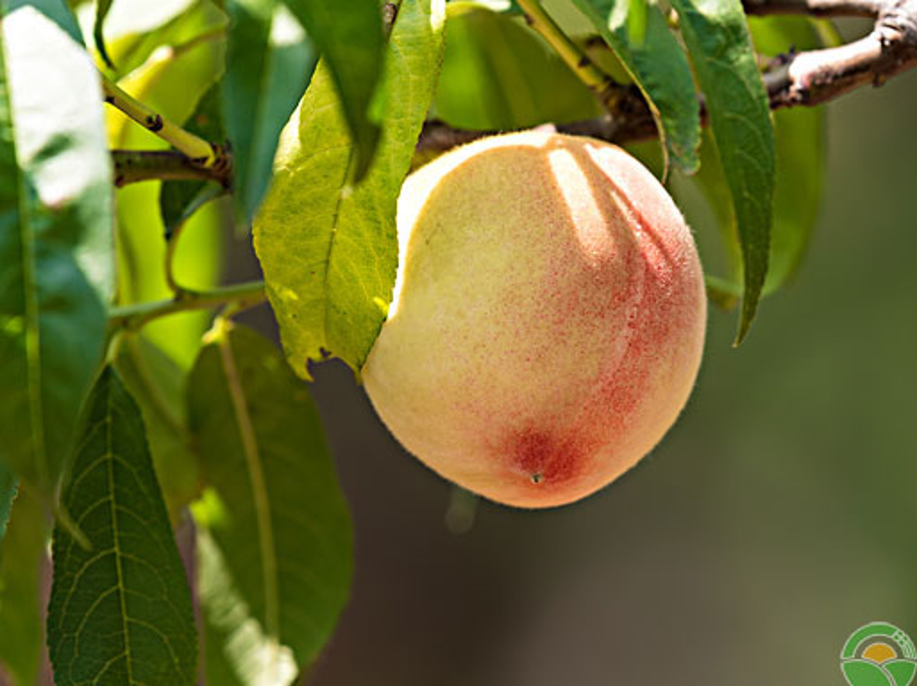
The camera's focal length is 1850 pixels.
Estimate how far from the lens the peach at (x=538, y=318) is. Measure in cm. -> 34.4 cm
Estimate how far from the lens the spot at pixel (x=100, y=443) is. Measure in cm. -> 38.8 cm
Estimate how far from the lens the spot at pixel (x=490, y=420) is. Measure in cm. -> 34.9 cm
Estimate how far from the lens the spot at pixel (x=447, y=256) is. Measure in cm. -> 34.7 cm
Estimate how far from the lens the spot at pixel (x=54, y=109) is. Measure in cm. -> 29.7 cm
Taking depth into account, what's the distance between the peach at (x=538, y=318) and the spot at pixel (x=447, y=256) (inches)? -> 0.8 in
